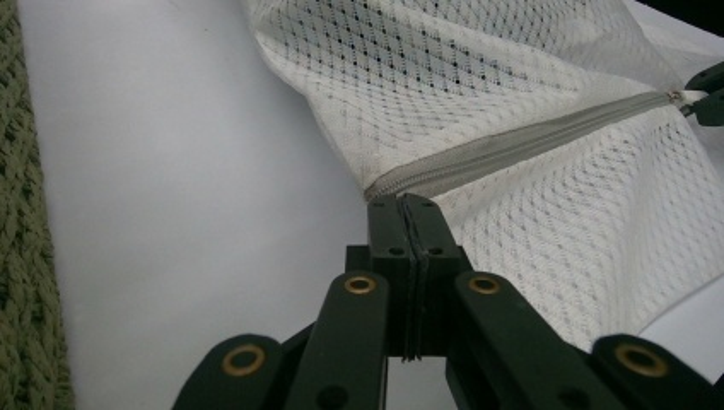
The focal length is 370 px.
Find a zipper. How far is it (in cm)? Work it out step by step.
Position in the image: (513, 146)
Endpoints: (525, 124), (536, 155)
Size in pixels = sqrt((536 - 525)^2 + (155 - 124)^2) = 33 px
Physical size: about 1.5 cm
Distance = focal length * physical size / size in pixels = 370 * 1.5 / 33 = 16.8 cm
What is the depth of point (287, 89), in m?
0.230
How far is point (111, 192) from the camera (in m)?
0.168
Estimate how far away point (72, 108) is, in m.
0.199
